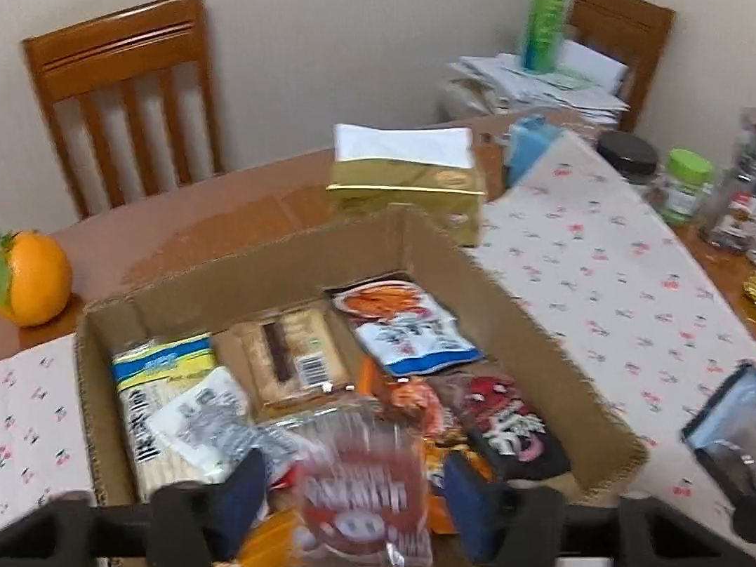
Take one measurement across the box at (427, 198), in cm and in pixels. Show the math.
Actual size ≈ 12.9 cm
Endpoints: (329, 182), (480, 208)
Apparent size = √((480 - 329)² + (208 - 182)²) = 153 px
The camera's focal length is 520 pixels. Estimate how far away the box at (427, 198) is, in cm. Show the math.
Distance from the camera = focal length · actual size / apparent size = 520 · 12.9 / 153 = 43.8 cm
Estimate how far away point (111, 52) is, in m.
0.846
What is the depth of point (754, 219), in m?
0.418
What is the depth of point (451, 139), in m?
0.470
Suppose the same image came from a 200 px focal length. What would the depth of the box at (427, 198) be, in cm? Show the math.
Distance from the camera = focal length · actual size / apparent size = 200 · 12.9 / 153 = 16.9 cm
